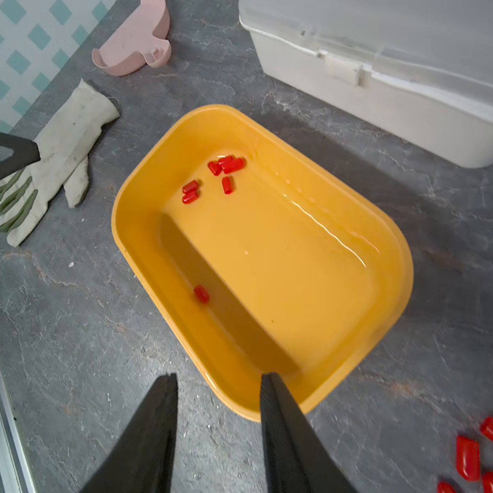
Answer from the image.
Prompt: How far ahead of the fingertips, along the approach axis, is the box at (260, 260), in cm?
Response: ~17.3 cm.

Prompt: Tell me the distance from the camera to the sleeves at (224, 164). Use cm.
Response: ~31.1 cm.

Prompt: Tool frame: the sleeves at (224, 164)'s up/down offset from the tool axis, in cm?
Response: Up: 1.9 cm.

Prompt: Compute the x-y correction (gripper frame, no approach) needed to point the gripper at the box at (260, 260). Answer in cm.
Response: Right: 4.0 cm / down: 5.2 cm.

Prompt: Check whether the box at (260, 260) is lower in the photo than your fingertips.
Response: No.

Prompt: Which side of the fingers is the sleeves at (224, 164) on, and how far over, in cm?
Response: Right: 0.5 cm.

